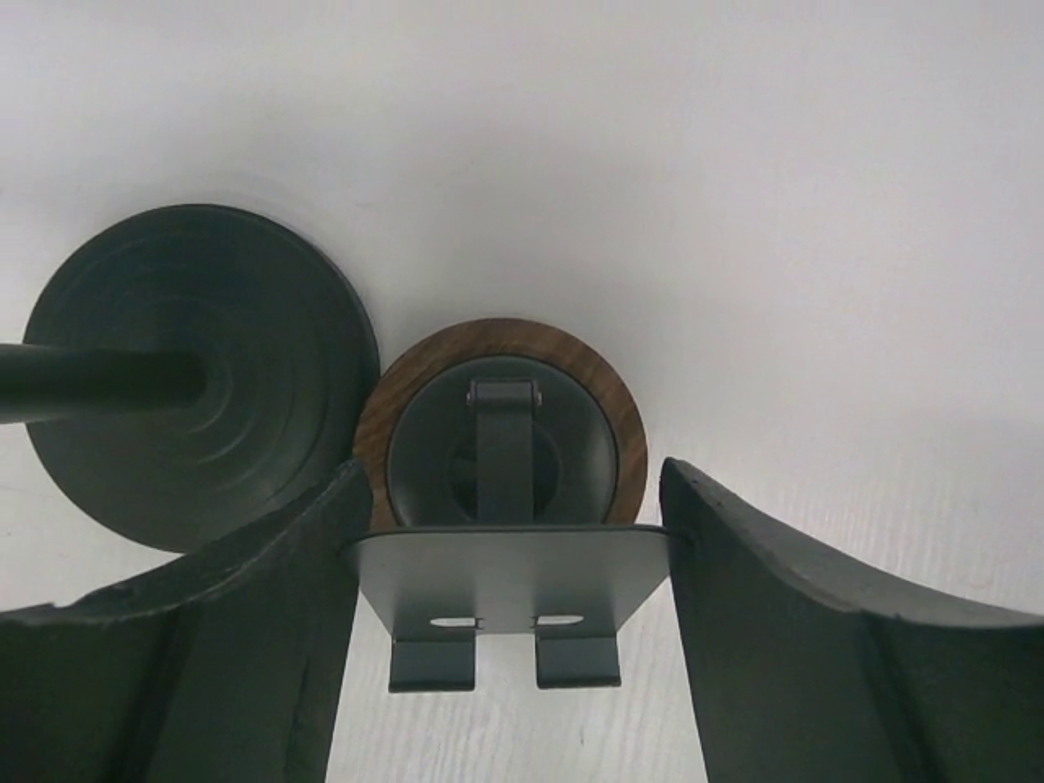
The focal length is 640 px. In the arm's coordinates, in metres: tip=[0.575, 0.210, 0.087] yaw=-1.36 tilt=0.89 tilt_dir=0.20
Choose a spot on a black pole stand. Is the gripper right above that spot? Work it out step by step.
Black pole stand: pixel (196, 376)
Spot straight below the gripper: (517, 469)
Gap right in the picture ≈ -0.095 m
Gap up in the picture ≈ 0.024 m
Picture right, in the arm's axes = (cos(yaw), sin(yaw)) = (cos(-1.36), sin(-1.36)) = (0.209, -0.978)
Picture up, in the arm's axes = (-sin(yaw), cos(yaw)) = (0.978, 0.209)
Move = gap right × picture right + gap up × picture up = -0.095 × (0.209, -0.978) + 0.024 × (0.978, 0.209) = (0.004, 0.098) m
Goal = tip + move = (0.575, 0.210) + (0.004, 0.098) = (0.579, 0.308) m
Distance to move = √(0.004² + 0.098²) = 0.098 m
Lined up (within 0.02 m)? 0.098 ≥ 0.02, so no
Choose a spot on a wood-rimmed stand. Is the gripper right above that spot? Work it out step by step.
Wood-rimmed stand: pixel (501, 441)
Spot straight below the gripper: (517, 469)
Gap right in the picture ≈ -0.004 m
Gap up in the picture ≈ 0.007 m
Picture right, in the arm's axes = (cos(yaw), sin(yaw)) = (cos(-1.36), sin(-1.36)) = (0.209, -0.978)
Picture up, in the arm's axes = (-sin(yaw), cos(yaw)) = (0.978, 0.209)
Move = gap right × picture right + gap up × picture up = -0.004 × (0.209, -0.978) + 0.007 × (0.978, 0.209) = (0.006, 0.005) m
Goal = tip + move = (0.575, 0.210) + (0.006, 0.005) = (0.581, 0.215) m
Distance to move = √(0.006² + 0.005²) = 0.008 m
Lined up (within 0.02 m)? 0.008 < 0.02, so yes
